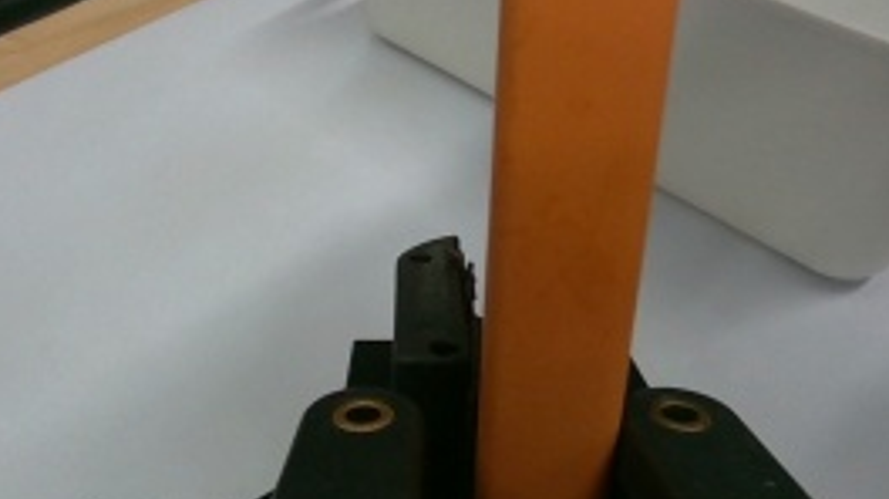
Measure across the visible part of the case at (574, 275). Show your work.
Physical size ≈ 1.4 cm
Opposite edges: (485, 271), (637, 279)
Apparent size = √((637 − 485)² + (279 − 271)²) = 152 px
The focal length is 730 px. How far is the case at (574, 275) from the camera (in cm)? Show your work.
Distance from the camera = focal length × physical size / apparent size = 730 × 1.4 / 152 = 6.7 cm
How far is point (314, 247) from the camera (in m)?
0.286
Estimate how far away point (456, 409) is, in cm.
8.6
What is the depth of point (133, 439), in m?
0.235
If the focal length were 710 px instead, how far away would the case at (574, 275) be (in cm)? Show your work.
Distance from the camera = focal length × physical size / apparent size = 710 × 1.4 / 152 = 6.5 cm
